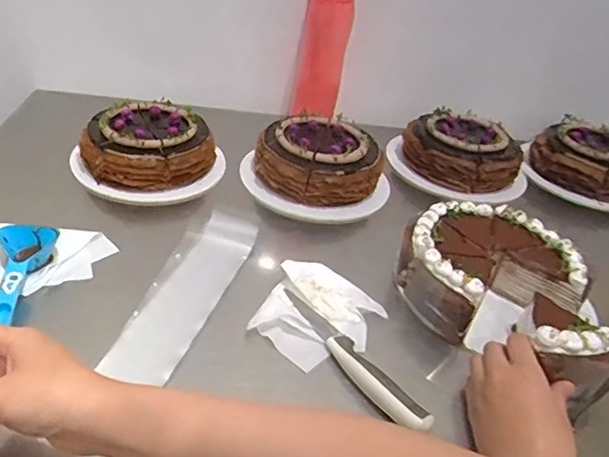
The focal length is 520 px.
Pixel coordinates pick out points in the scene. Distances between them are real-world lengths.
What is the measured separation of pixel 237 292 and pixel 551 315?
0.300m

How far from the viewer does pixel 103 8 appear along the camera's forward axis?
928 millimetres

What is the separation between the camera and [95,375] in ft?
1.088

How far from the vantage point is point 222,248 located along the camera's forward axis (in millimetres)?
585

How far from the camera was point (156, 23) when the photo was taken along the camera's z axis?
941 millimetres

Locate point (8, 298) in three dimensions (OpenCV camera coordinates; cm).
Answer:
(-27.4, 6.5, 46.4)

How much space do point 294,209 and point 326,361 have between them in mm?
244

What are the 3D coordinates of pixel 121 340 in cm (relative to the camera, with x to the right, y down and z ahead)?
(-17.1, 10.5, 47.9)

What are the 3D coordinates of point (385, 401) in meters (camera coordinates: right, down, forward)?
(0.067, 0.146, 0.455)

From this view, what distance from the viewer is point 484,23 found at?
86.9cm

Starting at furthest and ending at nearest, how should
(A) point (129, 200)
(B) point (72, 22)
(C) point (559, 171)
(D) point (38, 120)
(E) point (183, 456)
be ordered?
(B) point (72, 22), (C) point (559, 171), (D) point (38, 120), (A) point (129, 200), (E) point (183, 456)

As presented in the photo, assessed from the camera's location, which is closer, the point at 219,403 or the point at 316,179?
the point at 219,403

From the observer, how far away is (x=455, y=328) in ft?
1.745

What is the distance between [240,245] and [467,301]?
0.793ft

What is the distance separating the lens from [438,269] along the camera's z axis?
53.6 cm

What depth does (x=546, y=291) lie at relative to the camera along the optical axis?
0.574m

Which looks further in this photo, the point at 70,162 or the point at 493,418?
the point at 70,162

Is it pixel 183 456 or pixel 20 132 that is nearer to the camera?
pixel 183 456

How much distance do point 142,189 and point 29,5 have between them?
0.552m

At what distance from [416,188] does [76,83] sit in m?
0.696

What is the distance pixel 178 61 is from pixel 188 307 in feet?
2.037

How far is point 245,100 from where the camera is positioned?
99.4cm

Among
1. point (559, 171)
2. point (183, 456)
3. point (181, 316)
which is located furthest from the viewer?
point (559, 171)
